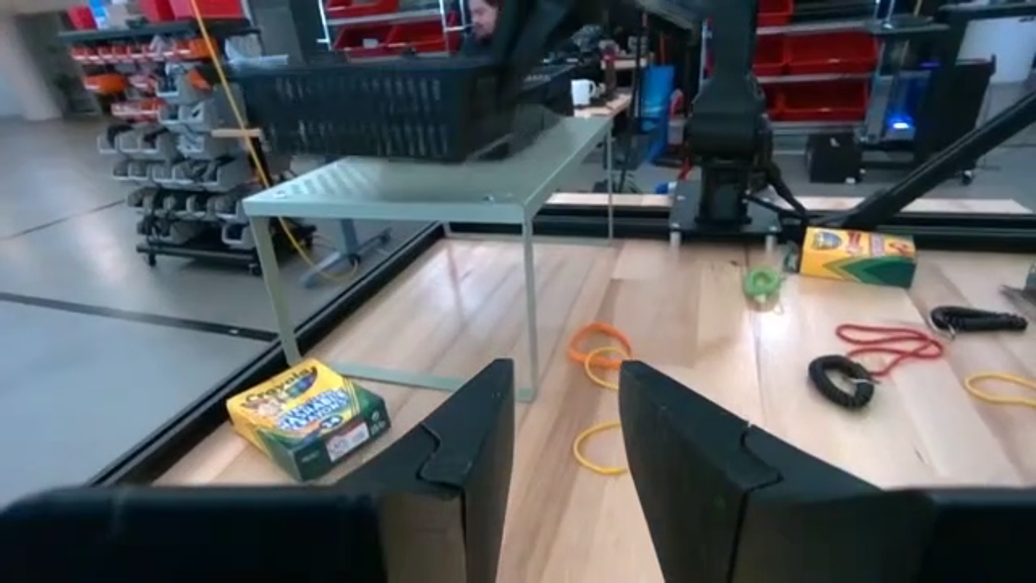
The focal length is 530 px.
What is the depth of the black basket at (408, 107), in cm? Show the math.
Real span ≈ 5.3 cm
Edge pixels: (391, 62), (391, 156)
Span in the image = 156 - 62 = 94 px
Distance from the camera = focal length × real span / span in the image = 530 × 5.3 / 94 = 29.9 cm
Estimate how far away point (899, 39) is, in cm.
300.4
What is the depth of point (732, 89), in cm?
55.2
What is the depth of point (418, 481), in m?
0.060
